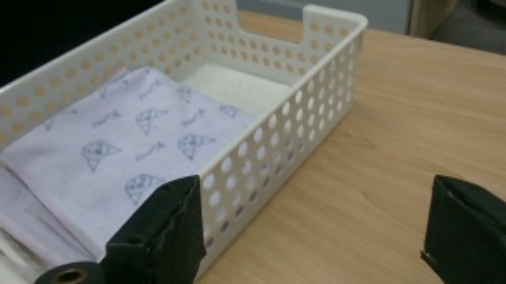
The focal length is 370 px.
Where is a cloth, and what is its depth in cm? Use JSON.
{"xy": [142, 133], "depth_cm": 30.7}
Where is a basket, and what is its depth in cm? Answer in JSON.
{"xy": [283, 79], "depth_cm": 37.5}
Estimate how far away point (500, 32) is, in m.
1.483
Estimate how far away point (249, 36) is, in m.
0.367
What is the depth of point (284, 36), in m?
0.464
